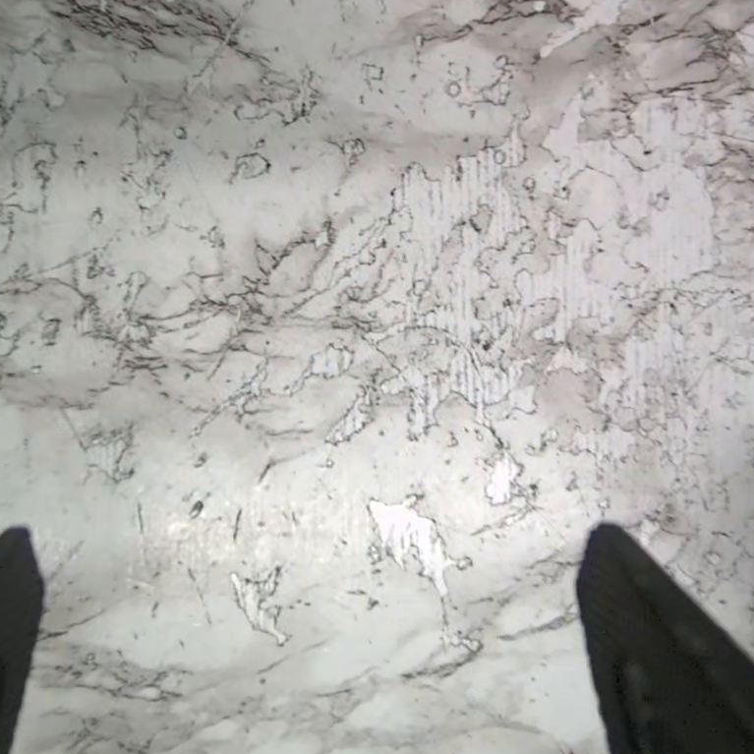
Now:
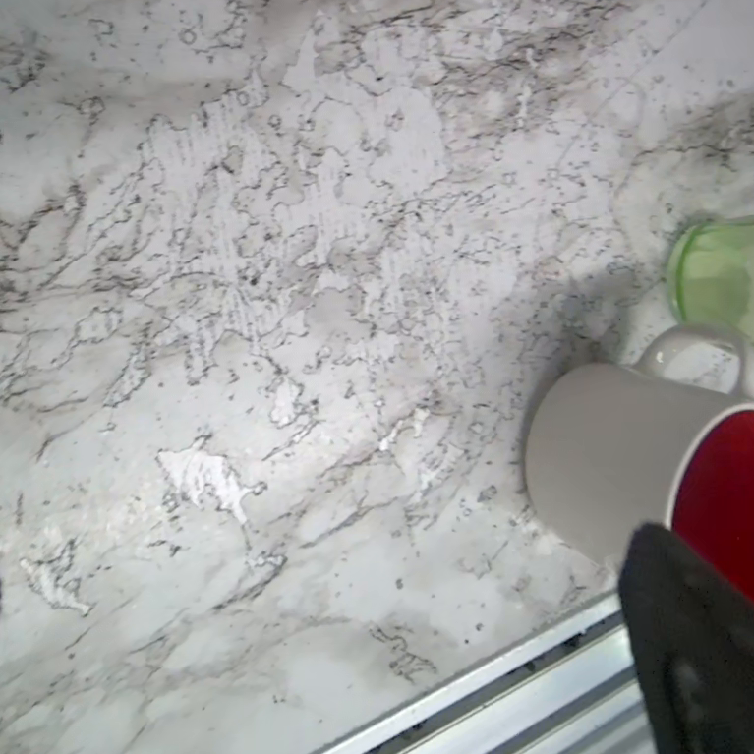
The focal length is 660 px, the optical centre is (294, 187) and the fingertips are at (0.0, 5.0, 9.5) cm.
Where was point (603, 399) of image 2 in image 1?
out of view
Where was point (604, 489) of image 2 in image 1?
out of view
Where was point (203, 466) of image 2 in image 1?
[410, 525]
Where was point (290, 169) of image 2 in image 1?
[539, 236]
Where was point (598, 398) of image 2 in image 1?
out of view
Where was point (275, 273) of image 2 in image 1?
[509, 342]
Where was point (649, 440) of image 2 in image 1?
out of view
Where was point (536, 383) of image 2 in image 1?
out of view
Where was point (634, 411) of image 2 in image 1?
out of view
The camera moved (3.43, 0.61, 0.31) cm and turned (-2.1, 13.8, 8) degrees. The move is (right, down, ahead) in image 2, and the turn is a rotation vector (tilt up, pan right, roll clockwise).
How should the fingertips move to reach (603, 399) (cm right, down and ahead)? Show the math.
In image 1: out of view, so can't triangulate
Estimated depth ≈ 28.9 cm
Right of the camera ≈ 13.5 cm
Down from the camera ≈ 8.7 cm
From the fingertips = (right, down, depth) − fingertips = (13.5, 8.7, 28.9) − (0.0, 5.0, 9.5) = (13.5, 3.7, 19.4) cm
Is that point where the fingertips would close? no
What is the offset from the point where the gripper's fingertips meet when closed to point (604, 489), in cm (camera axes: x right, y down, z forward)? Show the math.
In image 1: out of view, so can't triangulate
Estimated depth ≈ 26.7 cm
Right of the camera ≈ 12.5 cm
Down from the camera ≈ 11.4 cm
From the fingertips = (right, down, depth) − fingertips = (12.5, 11.4, 26.7) − (0.0, 5.0, 9.5) = (12.5, 6.4, 17.2) cm
Is that point where the fingertips would close? no
